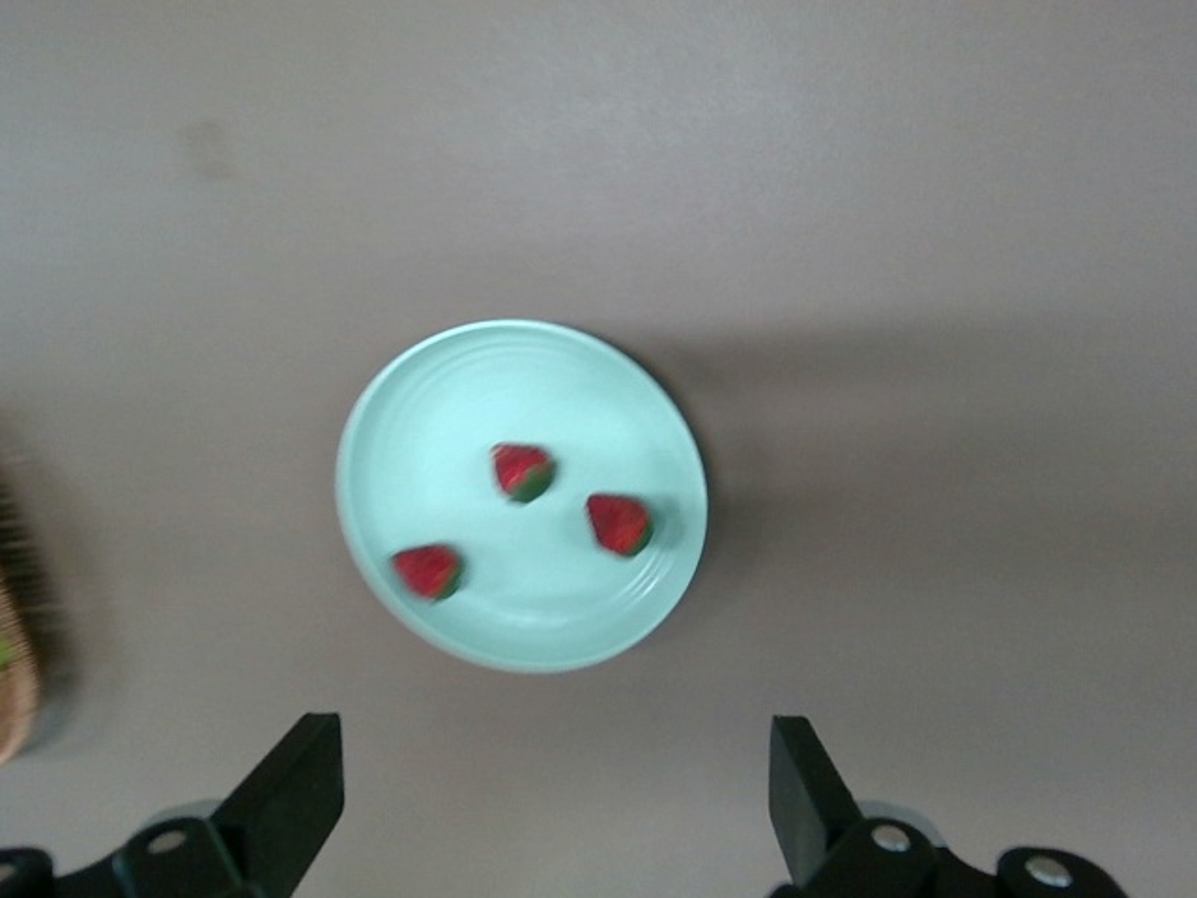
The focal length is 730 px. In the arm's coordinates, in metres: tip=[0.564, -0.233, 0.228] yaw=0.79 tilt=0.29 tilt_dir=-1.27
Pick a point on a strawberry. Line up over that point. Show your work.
Strawberry: at (621, 522)
Spot straight below the gripper: (643, 429)
Error right in the image ≈ -0.010 m
Error up in the image ≈ -0.044 m
Image right, in the arm's axes = (cos(yaw), sin(yaw)) = (cos(0.79), sin(0.79)) = (0.704, 0.710)
Image up, in the arm's axes = (-sin(yaw), cos(yaw)) = (-0.710, 0.704)
Move = error right · image right + error up · image up = -0.010 · (0.704, 0.710) + (-0.044) · (-0.710, 0.704) = (0.024, -0.038) m
Target = tip + move = (0.564, -0.233) + (0.024, -0.038) = (0.588, -0.271) m
Distance to move = √(0.024² + (-0.038)²) = 0.045 m
Lined up to begin with (within 0.02 m)? 0.045 ≥ 0.02, so no
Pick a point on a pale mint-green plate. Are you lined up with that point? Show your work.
Pale mint-green plate: at (547, 603)
Spot straight below the gripper: (643, 429)
Error right in the image ≈ -0.056 m
Error up in the image ≈ -0.105 m
Image right, in the arm's axes = (cos(yaw), sin(yaw)) = (cos(0.79), sin(0.79)) = (0.704, 0.710)
Image up, in the arm's axes = (-sin(yaw), cos(yaw)) = (-0.710, 0.704)
Move = error right · image right + error up · image up = -0.056 · (0.704, 0.710) + (-0.105) · (-0.710, 0.704) = (0.035, -0.114) m
Target = tip + move = (0.564, -0.233) + (0.035, -0.114) = (0.599, -0.347) m
Distance to move = √(0.035² + (-0.114)²) = 0.119 m
Lined up (within 0.02 m)? 0.119 ≥ 0.02, so no
